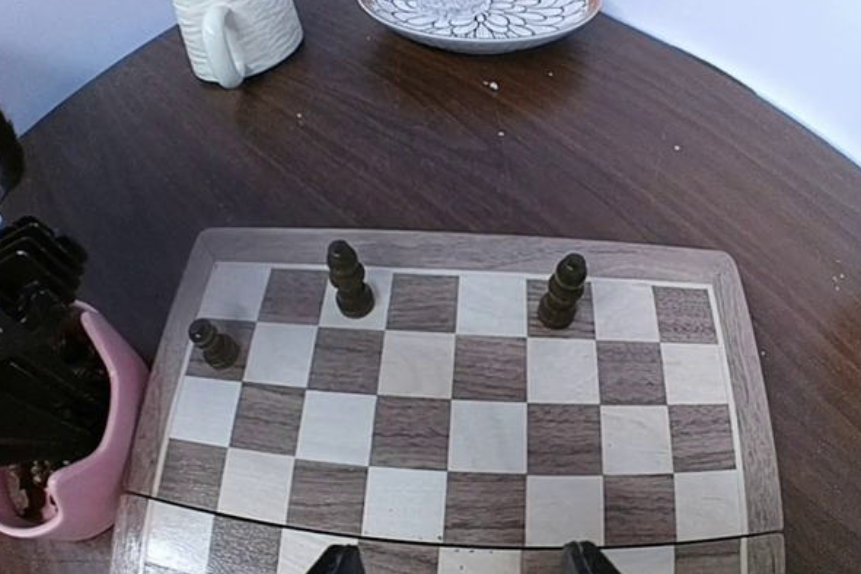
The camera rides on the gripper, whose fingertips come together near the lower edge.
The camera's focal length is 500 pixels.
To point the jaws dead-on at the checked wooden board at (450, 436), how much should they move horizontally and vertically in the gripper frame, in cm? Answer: left by 0.3, down by 3.6
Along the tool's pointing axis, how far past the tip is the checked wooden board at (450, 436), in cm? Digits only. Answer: 9.1
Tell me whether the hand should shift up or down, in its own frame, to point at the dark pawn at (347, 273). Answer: up
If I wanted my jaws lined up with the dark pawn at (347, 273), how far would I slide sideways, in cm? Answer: left by 4.3
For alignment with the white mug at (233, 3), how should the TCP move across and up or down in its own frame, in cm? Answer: left by 16.4, up by 17.3
